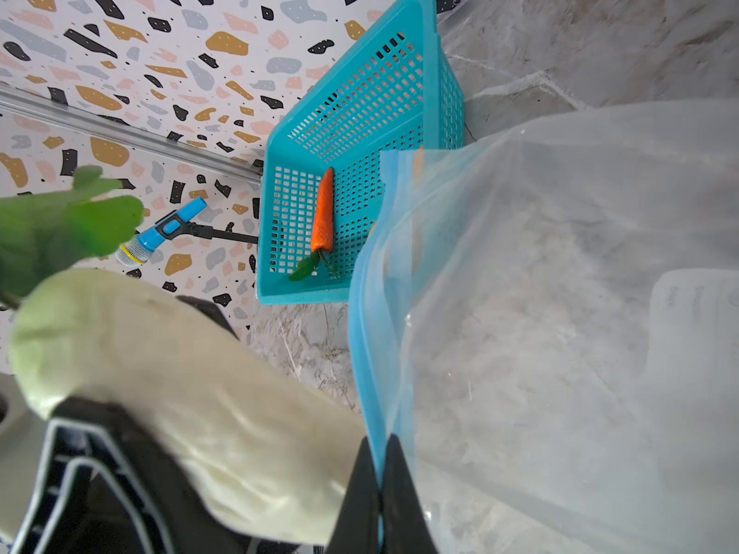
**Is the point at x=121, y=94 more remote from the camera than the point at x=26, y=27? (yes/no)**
Yes

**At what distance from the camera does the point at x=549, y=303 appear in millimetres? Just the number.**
247

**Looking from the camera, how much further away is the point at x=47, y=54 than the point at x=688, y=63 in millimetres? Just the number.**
301

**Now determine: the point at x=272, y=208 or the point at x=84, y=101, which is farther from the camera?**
point at x=84, y=101

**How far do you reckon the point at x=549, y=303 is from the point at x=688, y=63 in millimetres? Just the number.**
179

